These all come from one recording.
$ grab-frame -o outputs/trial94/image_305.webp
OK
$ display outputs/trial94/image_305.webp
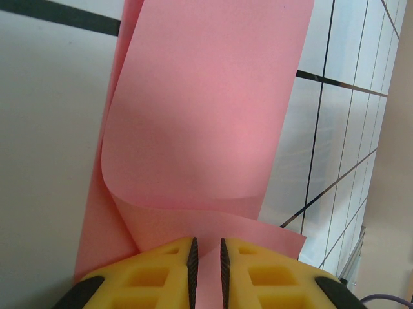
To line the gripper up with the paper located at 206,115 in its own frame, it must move 4 cm up.
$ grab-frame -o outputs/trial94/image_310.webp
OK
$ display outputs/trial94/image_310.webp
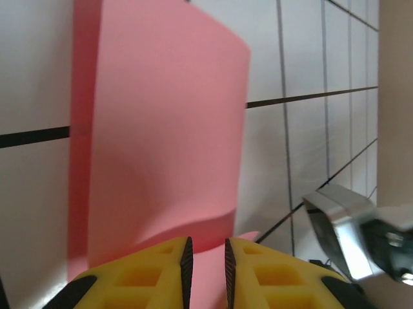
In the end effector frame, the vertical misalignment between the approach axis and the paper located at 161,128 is 3 cm up.
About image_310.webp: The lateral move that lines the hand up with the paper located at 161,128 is 2 cm left.
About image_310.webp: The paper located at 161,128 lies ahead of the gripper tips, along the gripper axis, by 5 cm.
